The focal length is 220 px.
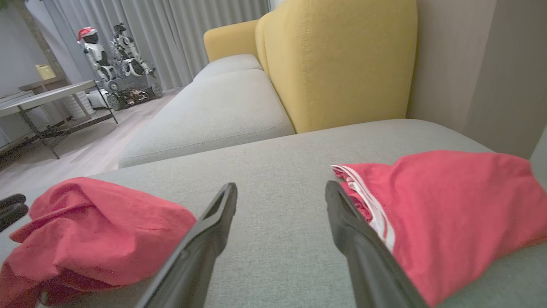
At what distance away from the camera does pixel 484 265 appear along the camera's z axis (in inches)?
6.55

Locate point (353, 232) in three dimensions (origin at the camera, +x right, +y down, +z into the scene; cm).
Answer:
(2.8, 2.8, 7.5)

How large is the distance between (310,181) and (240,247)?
0.459 ft

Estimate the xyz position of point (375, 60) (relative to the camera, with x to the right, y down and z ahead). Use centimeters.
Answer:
(24.7, -22.4, 53.9)

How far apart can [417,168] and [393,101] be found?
15.41 inches

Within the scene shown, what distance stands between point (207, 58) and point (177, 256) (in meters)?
3.999

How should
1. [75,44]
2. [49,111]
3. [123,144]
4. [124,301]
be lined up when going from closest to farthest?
[124,301] → [123,144] → [49,111] → [75,44]

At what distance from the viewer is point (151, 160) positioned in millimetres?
653

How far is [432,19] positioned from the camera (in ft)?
1.639

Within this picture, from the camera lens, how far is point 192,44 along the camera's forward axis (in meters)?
3.503

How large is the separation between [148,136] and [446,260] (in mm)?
784

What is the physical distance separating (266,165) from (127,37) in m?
3.625

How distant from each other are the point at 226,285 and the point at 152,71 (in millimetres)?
3650

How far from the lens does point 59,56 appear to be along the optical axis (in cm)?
300.8

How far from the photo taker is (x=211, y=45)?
9.128 ft

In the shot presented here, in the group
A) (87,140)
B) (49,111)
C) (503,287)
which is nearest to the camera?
(503,287)

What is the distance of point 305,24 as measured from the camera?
20.51 inches

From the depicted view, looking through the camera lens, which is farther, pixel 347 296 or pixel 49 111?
pixel 49 111

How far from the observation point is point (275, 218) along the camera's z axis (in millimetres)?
271

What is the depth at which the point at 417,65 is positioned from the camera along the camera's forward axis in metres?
0.568

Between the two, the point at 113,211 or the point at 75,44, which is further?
the point at 75,44

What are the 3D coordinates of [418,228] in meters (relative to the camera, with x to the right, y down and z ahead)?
(0.137, 0.070, 0.197)
